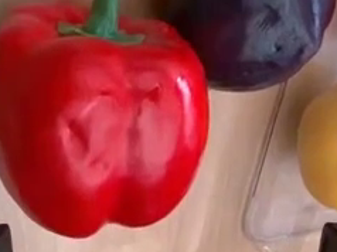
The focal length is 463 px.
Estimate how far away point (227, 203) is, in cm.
27.7
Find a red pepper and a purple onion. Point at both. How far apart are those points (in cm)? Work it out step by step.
Red pepper: pixel (94, 109), depth ≈ 13.2 cm
Purple onion: pixel (255, 0), depth ≈ 16.4 cm
Offset in the image plane ≈ 7.1 cm
Depth offset = 16.4 − 13.2 = 3.2 cm
Straight-line distance = √(offset in the image plane² + depth offset²) = √(7.1² + 3.2²) = 7.8 cm
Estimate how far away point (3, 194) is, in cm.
21.4
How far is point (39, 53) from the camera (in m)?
0.132
